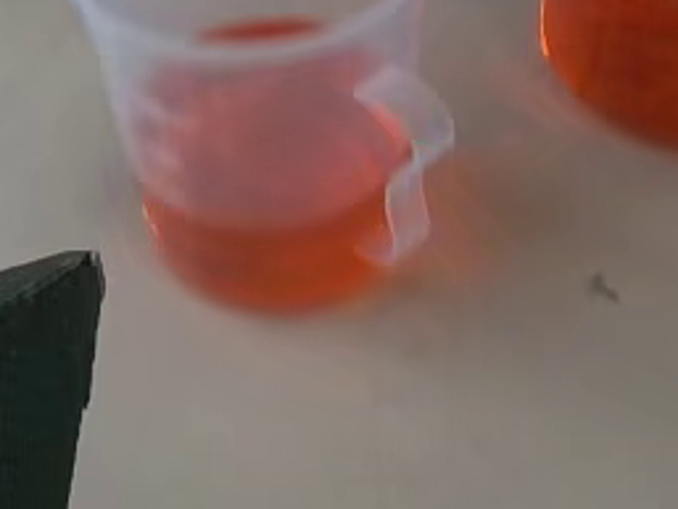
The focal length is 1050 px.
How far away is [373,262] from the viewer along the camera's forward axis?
0.24 m

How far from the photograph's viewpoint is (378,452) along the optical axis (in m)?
0.22

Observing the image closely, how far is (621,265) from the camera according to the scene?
0.24 meters

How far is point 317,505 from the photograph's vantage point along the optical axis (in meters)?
0.21

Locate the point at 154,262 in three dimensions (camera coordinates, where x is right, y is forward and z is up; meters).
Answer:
(-0.042, 0.245, -0.002)

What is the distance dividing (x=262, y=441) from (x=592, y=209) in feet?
0.32

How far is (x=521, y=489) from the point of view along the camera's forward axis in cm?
21.2

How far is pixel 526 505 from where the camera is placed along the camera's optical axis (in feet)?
0.69

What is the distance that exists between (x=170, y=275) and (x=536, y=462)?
0.09 metres

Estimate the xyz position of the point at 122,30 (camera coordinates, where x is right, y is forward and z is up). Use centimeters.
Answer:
(-4.0, 19.6, 4.2)

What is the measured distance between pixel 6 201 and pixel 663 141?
0.534ft

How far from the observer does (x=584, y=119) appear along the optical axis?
268 millimetres

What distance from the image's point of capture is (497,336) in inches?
9.15

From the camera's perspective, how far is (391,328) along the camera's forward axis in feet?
0.77

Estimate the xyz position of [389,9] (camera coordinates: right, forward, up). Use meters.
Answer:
(0.010, 0.203, 0.048)
